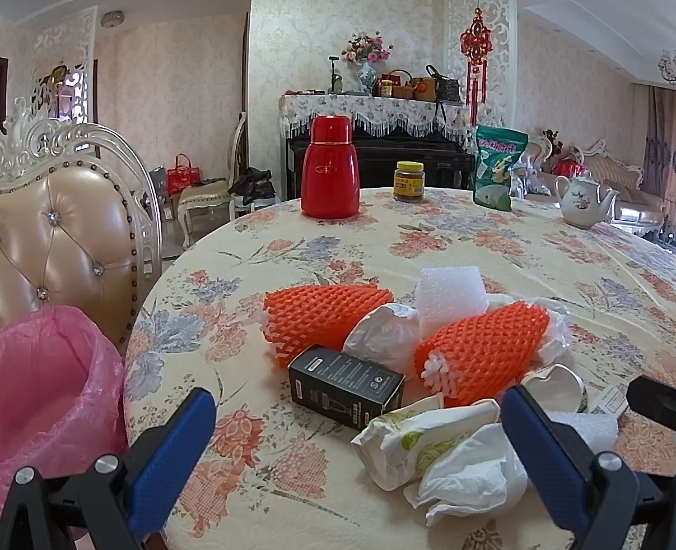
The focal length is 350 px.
The distance between the camera and the spot at (479, 19) comes out to two hundred fourteen centimetres.
The distance between the camera and the spot at (430, 26) comes out to two hundred fifty-seven centimetres.
The distance between the camera and the spot at (283, 103) comes out to two hundred thirty centimetres.
The distance between the camera and the spot at (509, 241) comes out to sixty-seven centimetres.
The distance between the camera and the spot at (165, 72) comes out to three hundred thirteen centimetres.
The distance between the camera and the spot at (646, 320) comes out to thirty-eight centimetres.
